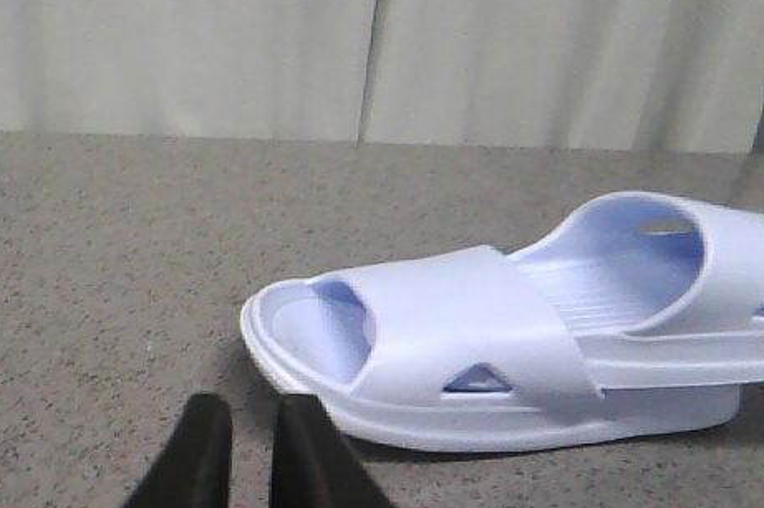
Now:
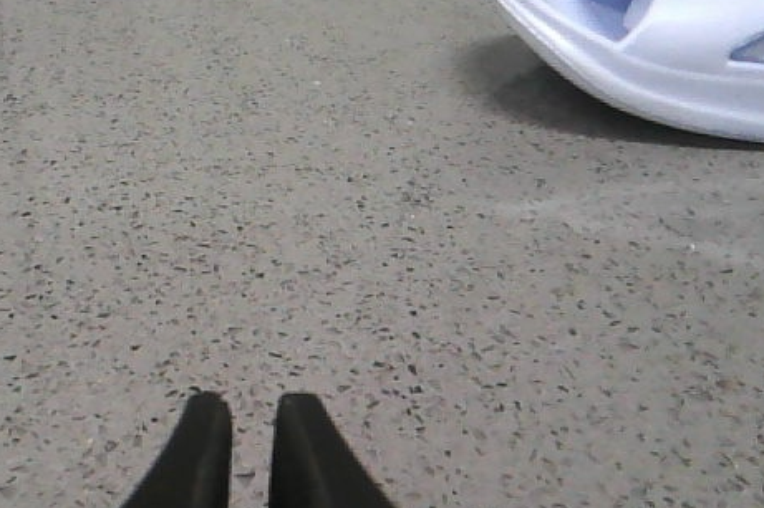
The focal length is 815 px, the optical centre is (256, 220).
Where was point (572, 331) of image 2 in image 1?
out of view
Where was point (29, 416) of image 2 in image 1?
out of view
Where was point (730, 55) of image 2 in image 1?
[443, 389]
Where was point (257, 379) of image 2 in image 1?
out of view
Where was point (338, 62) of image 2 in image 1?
[106, 380]
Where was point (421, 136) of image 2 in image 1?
hidden
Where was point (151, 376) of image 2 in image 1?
out of view
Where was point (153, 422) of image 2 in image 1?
out of view
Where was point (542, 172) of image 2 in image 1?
out of view
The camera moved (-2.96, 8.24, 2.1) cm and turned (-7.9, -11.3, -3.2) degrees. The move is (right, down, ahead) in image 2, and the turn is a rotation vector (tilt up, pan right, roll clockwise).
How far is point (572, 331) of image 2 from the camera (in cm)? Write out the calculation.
In image 1: out of view, so can't triangulate
Depth ≈ 20.7 cm
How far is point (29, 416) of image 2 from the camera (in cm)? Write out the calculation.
In image 1: out of view, so can't triangulate
Depth ≈ 17.3 cm
